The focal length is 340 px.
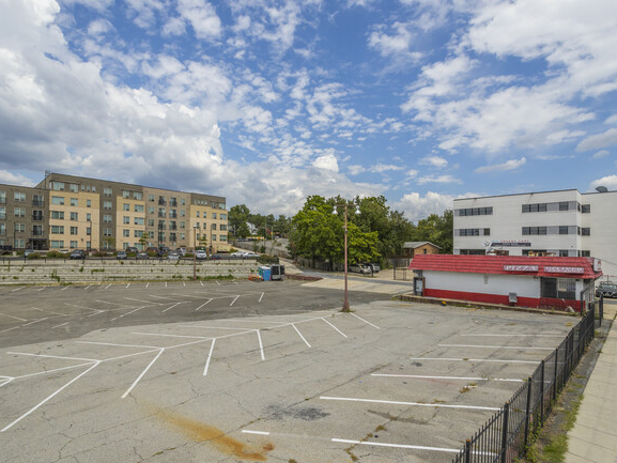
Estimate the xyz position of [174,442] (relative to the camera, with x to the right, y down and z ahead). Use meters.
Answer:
(-2.97, 4.67, 7.48)

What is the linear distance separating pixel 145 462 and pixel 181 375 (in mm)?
5153

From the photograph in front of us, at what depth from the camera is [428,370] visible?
12.3 meters

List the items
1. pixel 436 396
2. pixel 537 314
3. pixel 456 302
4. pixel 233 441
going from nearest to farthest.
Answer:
pixel 233 441 → pixel 436 396 → pixel 537 314 → pixel 456 302

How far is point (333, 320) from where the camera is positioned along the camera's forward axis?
2198 centimetres

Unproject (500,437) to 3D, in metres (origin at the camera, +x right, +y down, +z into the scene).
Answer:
(3.79, 4.08, 6.82)

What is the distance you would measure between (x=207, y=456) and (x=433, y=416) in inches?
217

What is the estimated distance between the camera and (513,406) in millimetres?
6978

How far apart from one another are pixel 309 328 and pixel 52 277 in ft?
122

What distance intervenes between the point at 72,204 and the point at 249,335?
235ft

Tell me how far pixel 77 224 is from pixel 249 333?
70.6 meters

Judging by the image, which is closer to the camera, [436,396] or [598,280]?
[436,396]

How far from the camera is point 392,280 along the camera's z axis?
1872 inches

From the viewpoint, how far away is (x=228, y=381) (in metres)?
11.3

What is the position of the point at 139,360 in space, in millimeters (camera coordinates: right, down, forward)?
(-6677, 5119, 13306)

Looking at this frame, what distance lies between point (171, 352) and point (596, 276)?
2894 cm

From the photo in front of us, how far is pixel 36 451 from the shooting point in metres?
7.07

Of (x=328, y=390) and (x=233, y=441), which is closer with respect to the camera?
(x=233, y=441)

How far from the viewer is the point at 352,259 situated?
182ft

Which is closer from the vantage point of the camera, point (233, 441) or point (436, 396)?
point (233, 441)

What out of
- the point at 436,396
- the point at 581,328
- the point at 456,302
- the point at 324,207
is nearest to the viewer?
the point at 436,396

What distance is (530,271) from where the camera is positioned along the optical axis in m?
25.5

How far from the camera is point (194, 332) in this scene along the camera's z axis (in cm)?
1824
